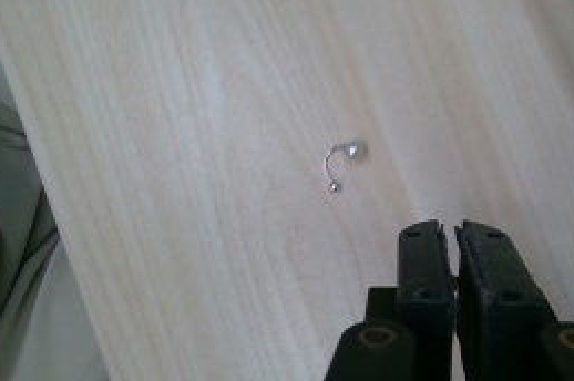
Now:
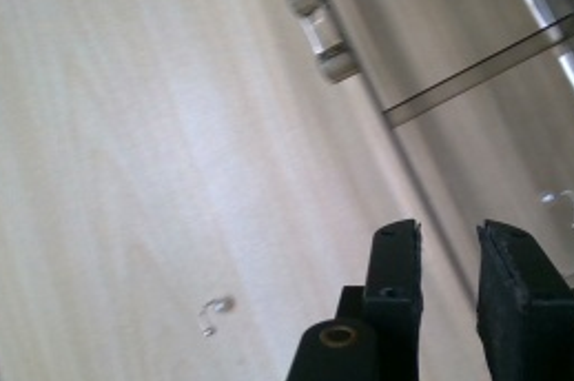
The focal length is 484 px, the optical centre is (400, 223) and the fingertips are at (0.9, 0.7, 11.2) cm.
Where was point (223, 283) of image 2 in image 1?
[354, 124]
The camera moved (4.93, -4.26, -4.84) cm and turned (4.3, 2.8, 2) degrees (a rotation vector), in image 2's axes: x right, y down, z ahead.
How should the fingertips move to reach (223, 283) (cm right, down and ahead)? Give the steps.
Match in image 1: (354, 124)
Lens distortion: small
With the camera's turn undone = (354, 124) rotated by (-4.3, -2.8, -2) degrees = (328, 163)
Parallax in y = 163 - 283 = -120 px
Pixels from centre = 163 - 223 = -60 px
Depth = (focal length × move down - pixels from centre × move ahead) / parallax = (484 × (-4.26) - (-60) × (-4.84)) / (-120) = (-2061.84 - 290.4) / (-120) = -2352.24 / (-120) = 19.6 cm
Right of the camera = (x - centre x) × depth / focal length = (223 - 400) × 19.6 / 484 = -7.2 cm
Down from the camera = (y - centre y) × depth / focal length = (283 - 223) × 19.6 / 484 = 2.4 cm
Offset = (right, down, depth) - fingertips = (-7.2, 2.4, 19.6) - (0.9, 0.7, 11.2) = (-8.1, 1.7, 8.4) cm
Would the fingertips close on that exact spot? no
